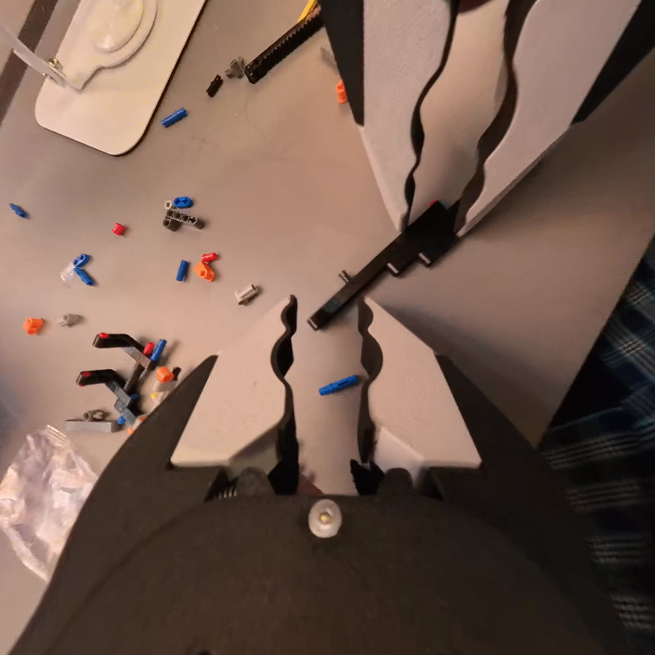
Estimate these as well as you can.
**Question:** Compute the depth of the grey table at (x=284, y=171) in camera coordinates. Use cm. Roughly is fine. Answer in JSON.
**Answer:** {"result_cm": 19}

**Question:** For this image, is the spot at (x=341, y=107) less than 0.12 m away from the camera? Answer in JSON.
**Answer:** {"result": false}

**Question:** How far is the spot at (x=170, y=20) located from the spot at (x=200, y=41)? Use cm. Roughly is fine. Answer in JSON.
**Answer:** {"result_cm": 4}

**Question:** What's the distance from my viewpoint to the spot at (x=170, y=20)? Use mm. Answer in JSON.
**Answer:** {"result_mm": 241}

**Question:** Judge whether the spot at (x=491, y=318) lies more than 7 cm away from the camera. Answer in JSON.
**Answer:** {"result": true}

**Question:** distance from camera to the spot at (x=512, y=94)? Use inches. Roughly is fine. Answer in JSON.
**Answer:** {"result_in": 4}

